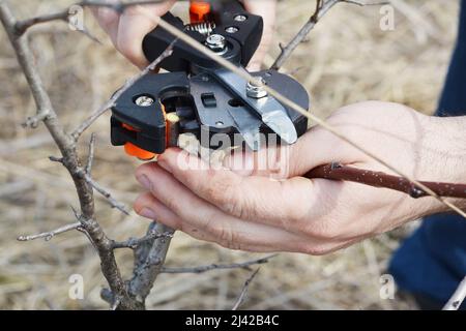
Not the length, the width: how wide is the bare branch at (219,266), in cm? Around 0.3 cm, I'd say.
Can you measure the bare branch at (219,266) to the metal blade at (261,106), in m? Approximately 0.122 m.
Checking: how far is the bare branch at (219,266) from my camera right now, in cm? About 69.9 cm.
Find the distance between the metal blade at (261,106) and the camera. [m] Close to 0.627 m.
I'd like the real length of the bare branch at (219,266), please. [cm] 7.3 cm or so.
